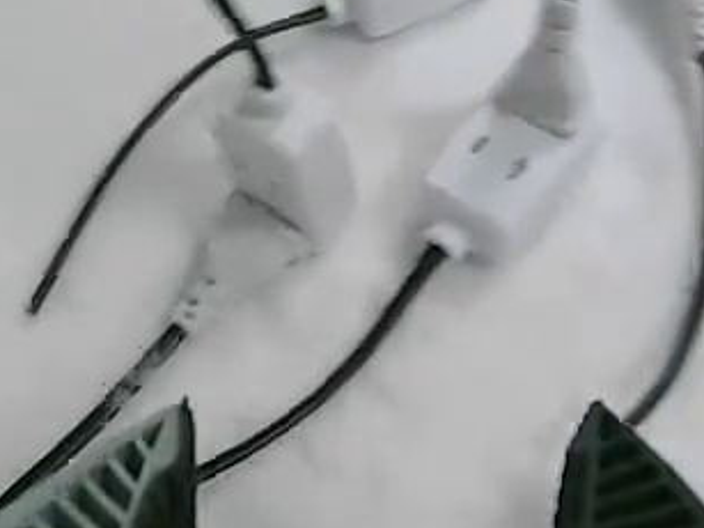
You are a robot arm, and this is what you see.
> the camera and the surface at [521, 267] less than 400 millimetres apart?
yes
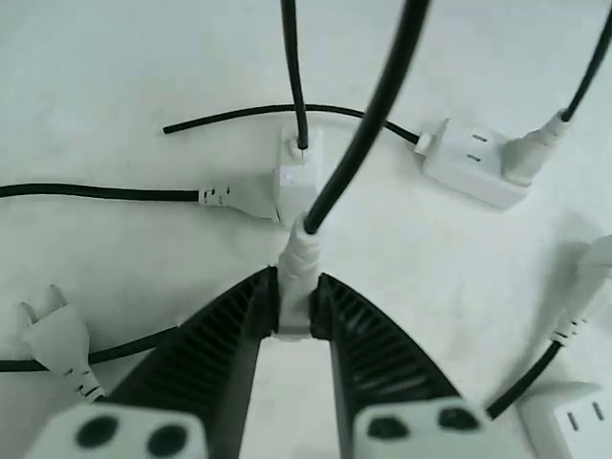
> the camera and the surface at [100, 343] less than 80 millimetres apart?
no
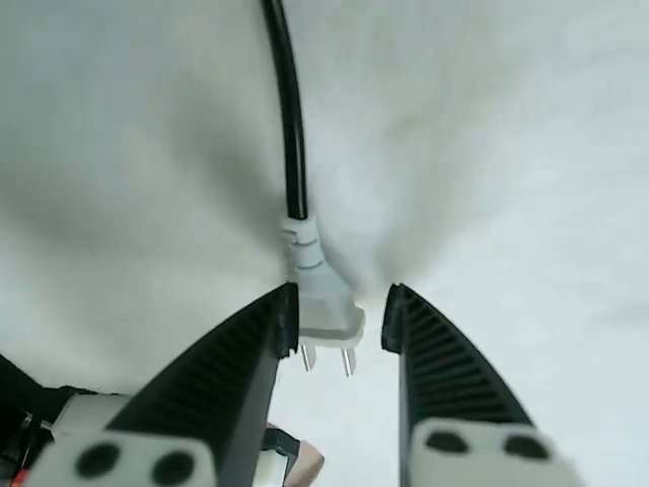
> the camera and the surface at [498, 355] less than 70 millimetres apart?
no
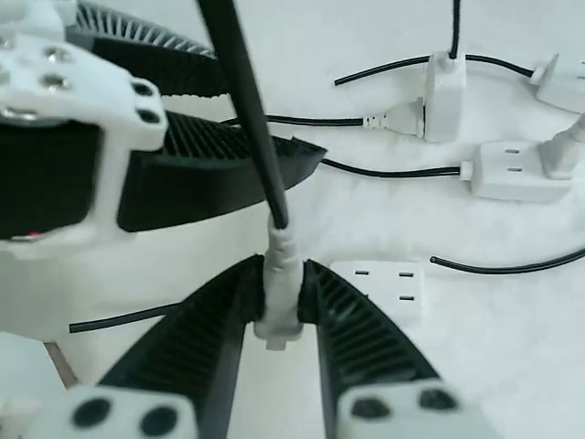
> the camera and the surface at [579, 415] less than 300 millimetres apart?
yes
